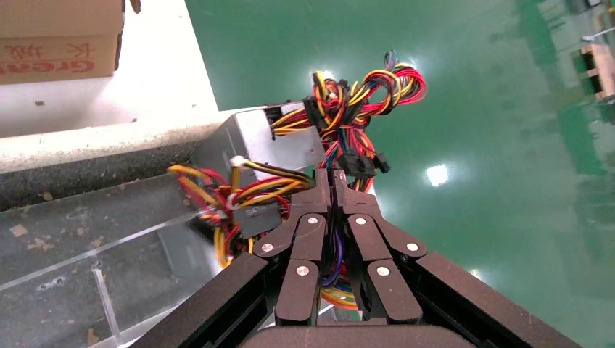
the point at (368, 238) camera distance: 10.6 centimetres
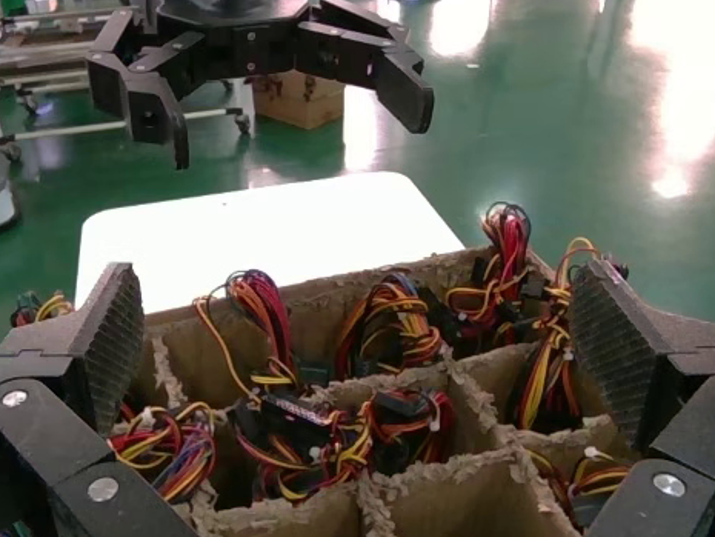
the point at (435, 142) camera distance: 299.2 centimetres
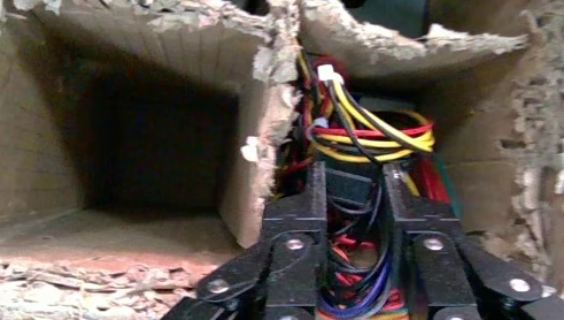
the point at (21, 256) camera distance: 14.8 centimetres
